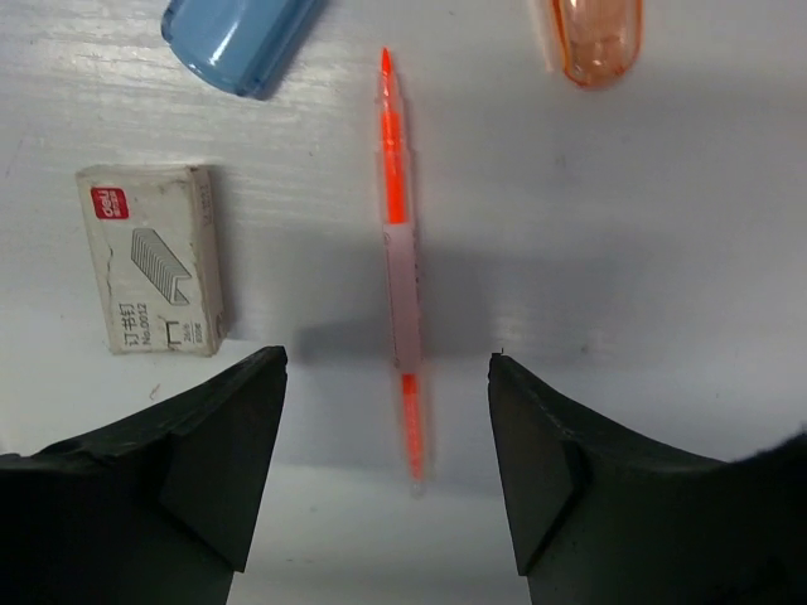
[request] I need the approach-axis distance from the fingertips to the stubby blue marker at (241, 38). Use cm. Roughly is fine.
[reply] 4 cm.
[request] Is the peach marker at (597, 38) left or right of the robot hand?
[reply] Right.
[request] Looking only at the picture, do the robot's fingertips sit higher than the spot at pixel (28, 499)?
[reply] Yep.
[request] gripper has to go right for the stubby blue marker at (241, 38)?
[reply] Nope.
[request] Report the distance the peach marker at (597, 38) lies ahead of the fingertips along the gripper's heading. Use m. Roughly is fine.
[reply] 0.05 m.
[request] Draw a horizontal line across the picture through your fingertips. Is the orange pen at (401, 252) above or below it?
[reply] Above.
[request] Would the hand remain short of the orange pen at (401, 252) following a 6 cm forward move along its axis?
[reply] Nope.
